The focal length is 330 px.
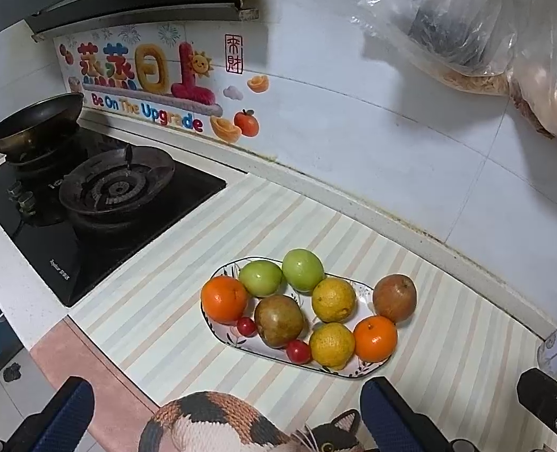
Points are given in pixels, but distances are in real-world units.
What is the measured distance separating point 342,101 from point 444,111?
169 mm

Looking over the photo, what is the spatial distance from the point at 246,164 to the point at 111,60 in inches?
19.74

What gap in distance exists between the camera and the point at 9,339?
3.133ft

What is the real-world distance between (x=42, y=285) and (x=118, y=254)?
150 millimetres

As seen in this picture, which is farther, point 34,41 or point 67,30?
point 34,41

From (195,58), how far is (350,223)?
46.2 cm

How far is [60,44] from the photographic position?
31.22 inches

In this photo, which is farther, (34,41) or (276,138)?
(34,41)

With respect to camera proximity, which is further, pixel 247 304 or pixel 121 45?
pixel 121 45

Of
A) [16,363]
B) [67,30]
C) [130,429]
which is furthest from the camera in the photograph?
[16,363]

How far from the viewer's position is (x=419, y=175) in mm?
507

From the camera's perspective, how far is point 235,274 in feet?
1.560

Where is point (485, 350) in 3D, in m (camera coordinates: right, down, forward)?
(0.355, 0.183, 0.436)

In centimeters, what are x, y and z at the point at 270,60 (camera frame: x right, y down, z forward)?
(-0.3, -30.0, 53.3)

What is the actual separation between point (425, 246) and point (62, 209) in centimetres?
72.7

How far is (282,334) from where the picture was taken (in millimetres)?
372

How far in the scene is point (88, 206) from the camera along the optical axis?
570 mm

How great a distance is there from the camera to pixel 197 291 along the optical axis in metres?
0.469

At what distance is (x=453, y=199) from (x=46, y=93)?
123.8 centimetres

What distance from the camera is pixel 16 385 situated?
90.6cm

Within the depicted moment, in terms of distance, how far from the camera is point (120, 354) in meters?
0.378

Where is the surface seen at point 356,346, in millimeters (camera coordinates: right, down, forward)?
(103, 148, 385)

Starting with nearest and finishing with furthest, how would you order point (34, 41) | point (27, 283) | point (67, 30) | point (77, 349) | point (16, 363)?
point (77, 349), point (27, 283), point (67, 30), point (34, 41), point (16, 363)
